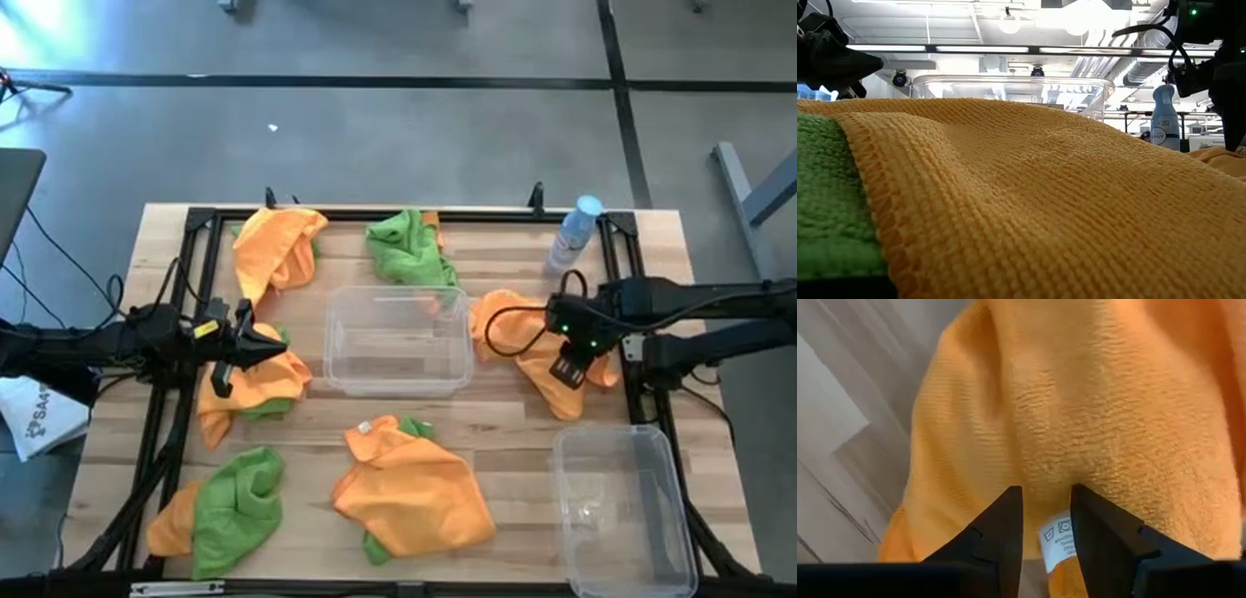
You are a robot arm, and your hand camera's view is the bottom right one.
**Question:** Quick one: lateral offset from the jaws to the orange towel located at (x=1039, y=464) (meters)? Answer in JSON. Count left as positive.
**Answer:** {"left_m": 0.004}

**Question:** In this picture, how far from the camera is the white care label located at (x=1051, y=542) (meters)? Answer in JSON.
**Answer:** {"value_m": 0.115}

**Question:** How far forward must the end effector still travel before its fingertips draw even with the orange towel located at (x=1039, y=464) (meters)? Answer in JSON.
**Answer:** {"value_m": 0.007}

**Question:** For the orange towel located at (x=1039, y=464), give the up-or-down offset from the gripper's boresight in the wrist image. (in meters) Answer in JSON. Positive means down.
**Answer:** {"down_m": -0.010}

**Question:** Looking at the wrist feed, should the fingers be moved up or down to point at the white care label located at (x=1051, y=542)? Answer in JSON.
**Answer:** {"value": "down"}

